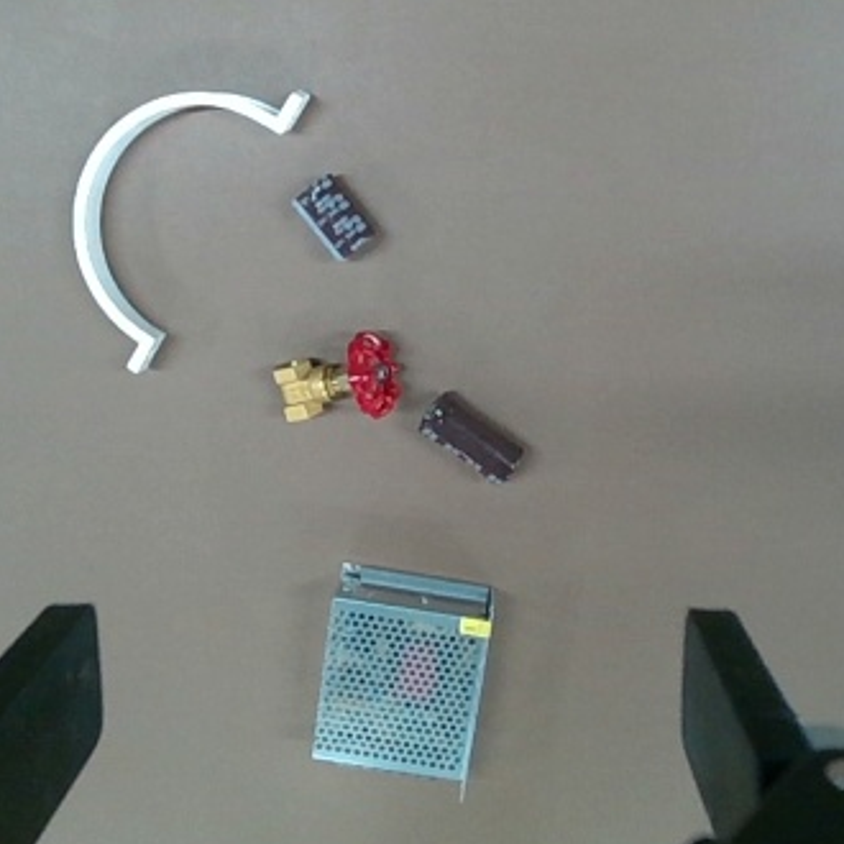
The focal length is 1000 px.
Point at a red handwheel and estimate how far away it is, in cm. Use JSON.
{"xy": [374, 369], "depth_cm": 58.3}
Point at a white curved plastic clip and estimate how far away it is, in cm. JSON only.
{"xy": [277, 118], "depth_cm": 58.3}
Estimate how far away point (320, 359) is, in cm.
62.5
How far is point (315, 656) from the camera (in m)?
0.650
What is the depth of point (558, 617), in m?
0.640
